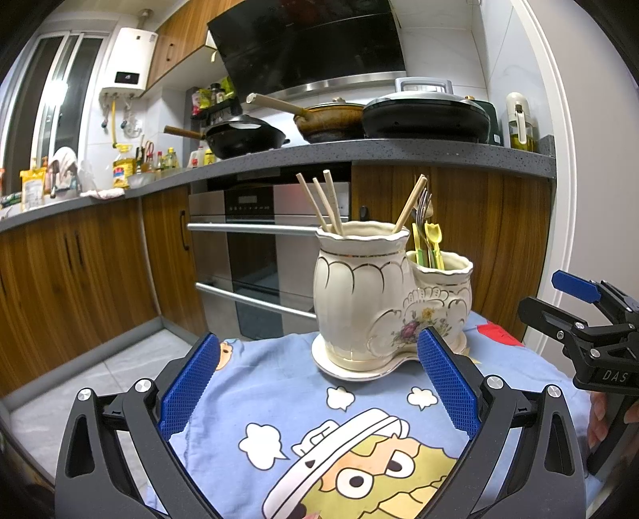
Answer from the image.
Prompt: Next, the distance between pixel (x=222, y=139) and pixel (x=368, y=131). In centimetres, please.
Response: 66.7

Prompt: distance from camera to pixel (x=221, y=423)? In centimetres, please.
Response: 16.9

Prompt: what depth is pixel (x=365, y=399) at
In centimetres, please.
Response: 21.0

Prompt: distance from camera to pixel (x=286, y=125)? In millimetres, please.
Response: 1102

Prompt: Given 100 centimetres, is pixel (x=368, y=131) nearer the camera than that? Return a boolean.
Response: True

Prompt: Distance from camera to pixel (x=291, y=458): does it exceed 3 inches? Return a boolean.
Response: True

